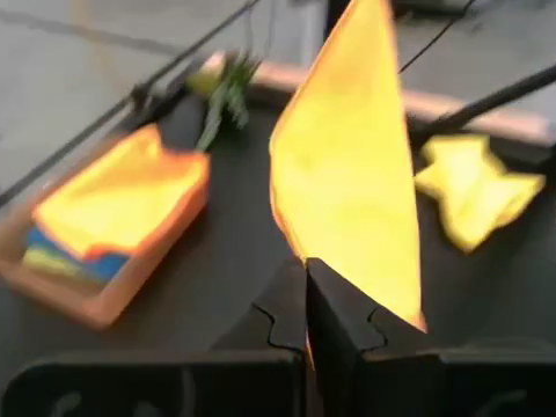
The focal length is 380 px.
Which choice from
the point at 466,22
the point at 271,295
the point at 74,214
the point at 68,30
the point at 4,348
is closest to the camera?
the point at 271,295

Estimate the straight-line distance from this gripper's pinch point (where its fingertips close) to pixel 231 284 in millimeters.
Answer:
386

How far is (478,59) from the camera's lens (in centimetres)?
297.2

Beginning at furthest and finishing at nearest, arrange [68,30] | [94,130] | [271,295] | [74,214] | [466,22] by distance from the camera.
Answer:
[466,22] → [68,30] → [94,130] → [74,214] → [271,295]

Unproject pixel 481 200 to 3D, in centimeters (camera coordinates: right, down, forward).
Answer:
(29.4, -1.1, 54.6)

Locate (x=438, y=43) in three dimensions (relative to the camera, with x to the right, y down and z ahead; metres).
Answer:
(1.345, -1.385, 3.163)

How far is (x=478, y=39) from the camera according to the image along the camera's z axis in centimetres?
323.3

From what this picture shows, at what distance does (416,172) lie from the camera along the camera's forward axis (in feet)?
2.122

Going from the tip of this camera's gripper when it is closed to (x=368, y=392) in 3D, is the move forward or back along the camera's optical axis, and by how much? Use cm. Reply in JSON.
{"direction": "back", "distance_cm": 5.3}

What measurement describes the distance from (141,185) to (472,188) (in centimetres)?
47.4

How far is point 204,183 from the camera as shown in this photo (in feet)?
1.776

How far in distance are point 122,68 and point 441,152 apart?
2640 millimetres

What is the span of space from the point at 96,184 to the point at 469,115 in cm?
59.8

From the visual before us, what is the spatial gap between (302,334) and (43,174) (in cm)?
220.7

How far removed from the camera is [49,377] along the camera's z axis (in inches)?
1.38

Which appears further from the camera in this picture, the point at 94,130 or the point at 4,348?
the point at 94,130

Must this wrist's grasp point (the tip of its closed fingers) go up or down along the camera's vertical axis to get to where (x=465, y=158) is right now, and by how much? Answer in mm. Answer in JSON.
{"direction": "up", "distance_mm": 100}

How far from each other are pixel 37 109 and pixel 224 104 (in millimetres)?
2166

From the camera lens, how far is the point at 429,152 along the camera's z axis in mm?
663

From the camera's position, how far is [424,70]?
111.37 inches

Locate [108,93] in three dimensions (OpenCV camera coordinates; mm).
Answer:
(-1122, -762, 2451)

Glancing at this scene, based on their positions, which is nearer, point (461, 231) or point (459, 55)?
point (461, 231)

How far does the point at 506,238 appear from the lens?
0.552 metres

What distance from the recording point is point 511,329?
0.451 meters

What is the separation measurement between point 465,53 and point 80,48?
3041 millimetres

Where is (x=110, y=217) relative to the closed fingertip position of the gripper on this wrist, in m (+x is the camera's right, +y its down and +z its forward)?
(-0.222, -0.009, 0.365)
